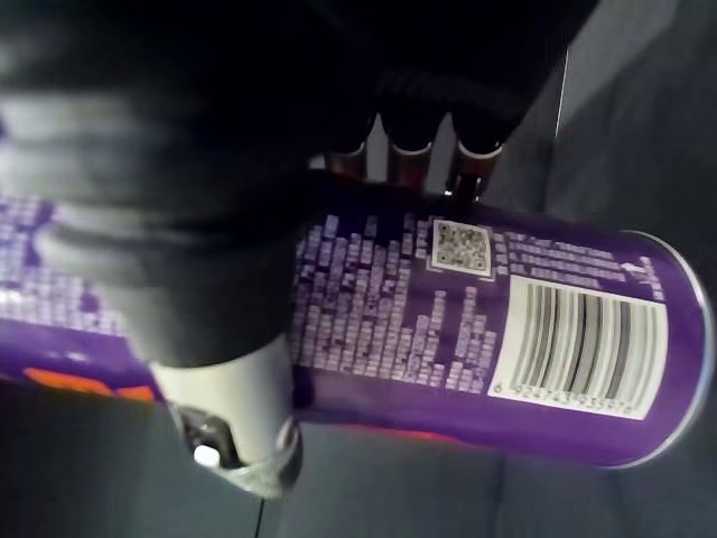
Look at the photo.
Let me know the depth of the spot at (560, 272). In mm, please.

It's 90 millimeters away.

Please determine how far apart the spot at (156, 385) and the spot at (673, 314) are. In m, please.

Roughly 0.140 meters.

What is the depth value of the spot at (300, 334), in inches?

3.3 inches from the camera.

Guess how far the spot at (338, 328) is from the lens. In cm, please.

8.3 centimeters or so.

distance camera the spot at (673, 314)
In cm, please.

I'd estimate 9.1 centimeters.

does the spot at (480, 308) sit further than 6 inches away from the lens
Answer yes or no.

no

